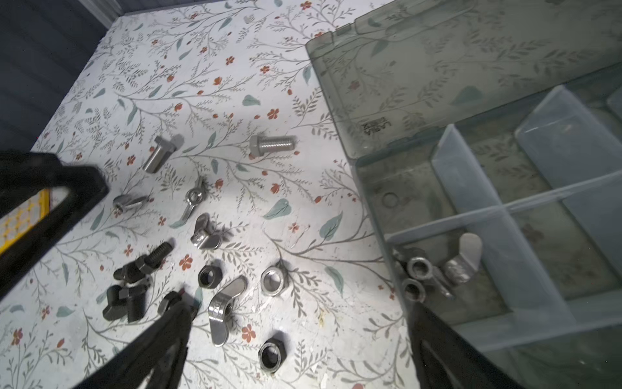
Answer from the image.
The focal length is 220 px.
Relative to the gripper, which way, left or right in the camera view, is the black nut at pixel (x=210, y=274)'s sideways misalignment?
left
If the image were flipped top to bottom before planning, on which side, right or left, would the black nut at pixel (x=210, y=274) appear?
left
